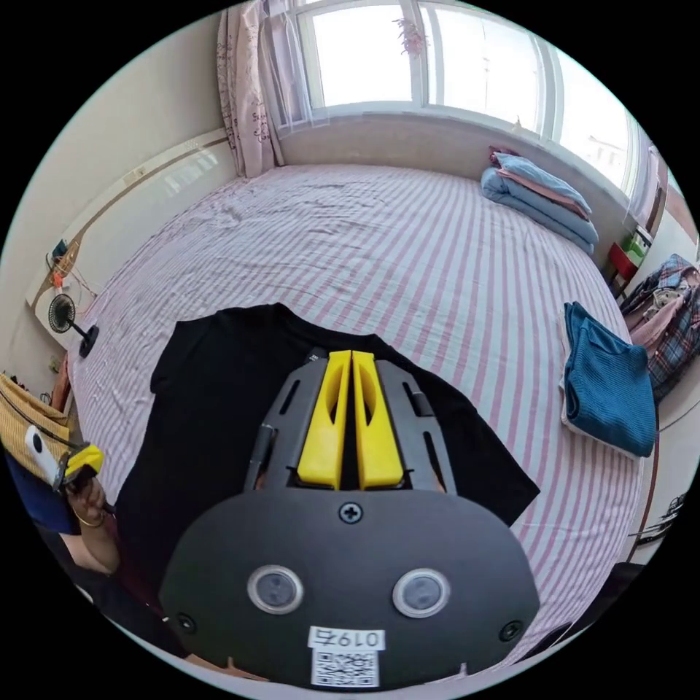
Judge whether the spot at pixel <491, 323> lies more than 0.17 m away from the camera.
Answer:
yes
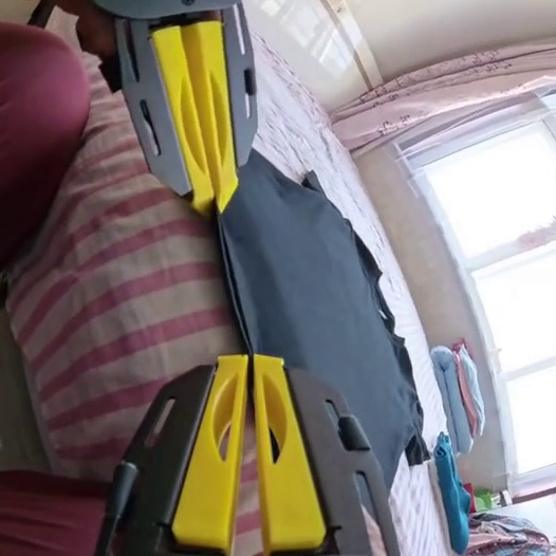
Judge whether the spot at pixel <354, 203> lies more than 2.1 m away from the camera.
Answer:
no
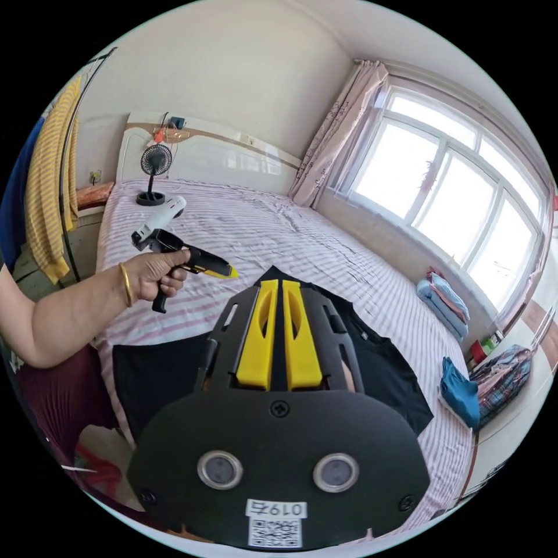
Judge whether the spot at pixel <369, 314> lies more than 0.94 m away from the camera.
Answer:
no
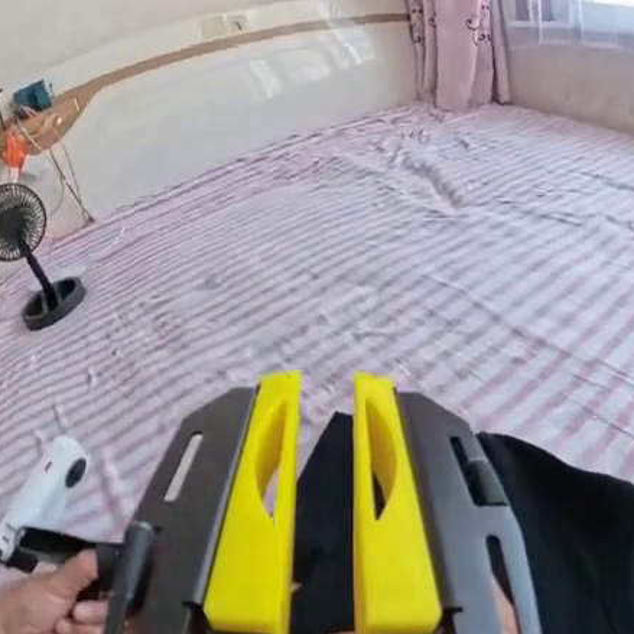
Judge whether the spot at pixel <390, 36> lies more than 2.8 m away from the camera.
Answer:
no
